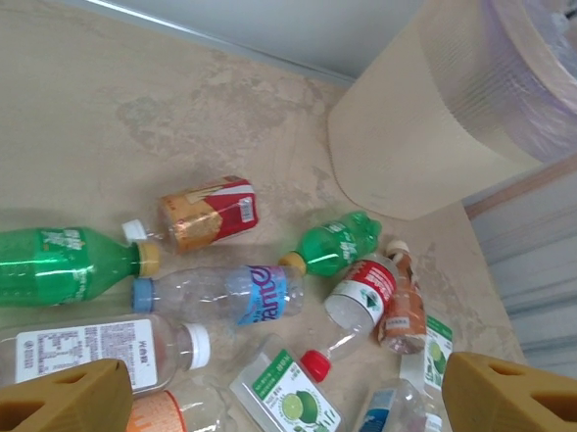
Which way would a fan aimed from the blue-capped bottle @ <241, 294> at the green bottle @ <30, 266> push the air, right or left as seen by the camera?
Left
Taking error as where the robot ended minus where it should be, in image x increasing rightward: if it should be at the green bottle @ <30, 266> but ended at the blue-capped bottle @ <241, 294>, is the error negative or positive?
Positive
